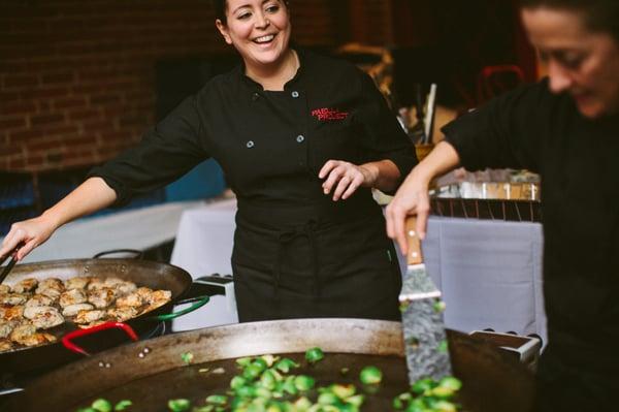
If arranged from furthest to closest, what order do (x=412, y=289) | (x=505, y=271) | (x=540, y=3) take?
(x=505, y=271)
(x=412, y=289)
(x=540, y=3)

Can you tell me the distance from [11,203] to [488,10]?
543 centimetres

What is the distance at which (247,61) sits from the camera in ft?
8.32

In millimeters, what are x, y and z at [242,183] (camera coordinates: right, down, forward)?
(-214, -73, 2531)

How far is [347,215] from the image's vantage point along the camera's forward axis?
253cm

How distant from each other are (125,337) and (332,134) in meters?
0.89

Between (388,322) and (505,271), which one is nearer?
(388,322)

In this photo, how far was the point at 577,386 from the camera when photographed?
155 centimetres

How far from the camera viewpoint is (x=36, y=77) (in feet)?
16.6

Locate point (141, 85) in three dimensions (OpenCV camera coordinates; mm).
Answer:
(-1198, -863, 5621)

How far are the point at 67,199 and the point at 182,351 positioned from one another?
0.73m

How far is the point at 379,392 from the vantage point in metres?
1.80

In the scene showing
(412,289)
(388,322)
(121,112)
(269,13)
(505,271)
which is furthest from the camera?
(121,112)

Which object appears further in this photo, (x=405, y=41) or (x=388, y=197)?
(x=405, y=41)

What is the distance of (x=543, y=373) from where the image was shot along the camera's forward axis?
164cm

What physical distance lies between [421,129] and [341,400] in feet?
6.85

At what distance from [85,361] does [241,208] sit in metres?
0.89

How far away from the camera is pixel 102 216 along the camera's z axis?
5004mm

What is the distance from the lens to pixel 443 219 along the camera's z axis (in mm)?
3256

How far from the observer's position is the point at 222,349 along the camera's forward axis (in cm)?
205

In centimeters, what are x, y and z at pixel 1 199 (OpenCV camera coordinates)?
(-187, -4, 477)

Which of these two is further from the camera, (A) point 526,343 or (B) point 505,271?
(B) point 505,271

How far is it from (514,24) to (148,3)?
4058mm
